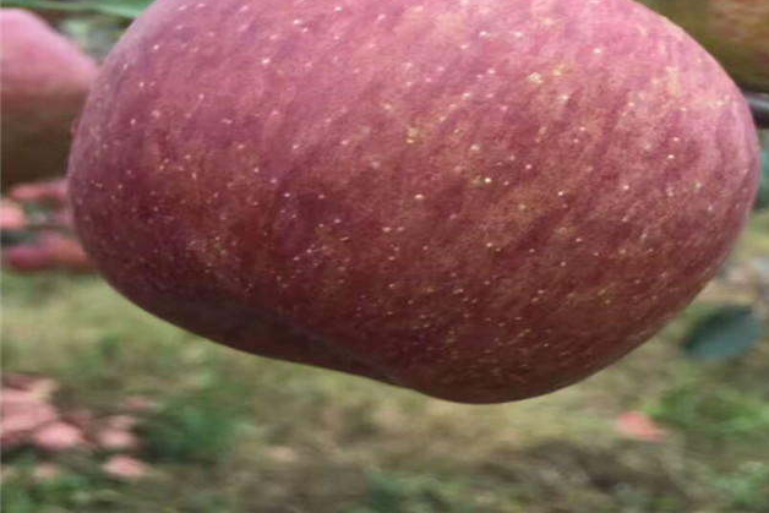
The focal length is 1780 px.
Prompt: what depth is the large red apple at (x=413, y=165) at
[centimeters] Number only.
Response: 24.5

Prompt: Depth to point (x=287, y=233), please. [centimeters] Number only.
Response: 24.7

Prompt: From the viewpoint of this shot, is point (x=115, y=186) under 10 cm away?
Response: no

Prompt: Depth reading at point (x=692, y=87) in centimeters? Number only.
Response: 25.4

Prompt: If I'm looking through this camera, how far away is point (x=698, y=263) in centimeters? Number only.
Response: 25.6

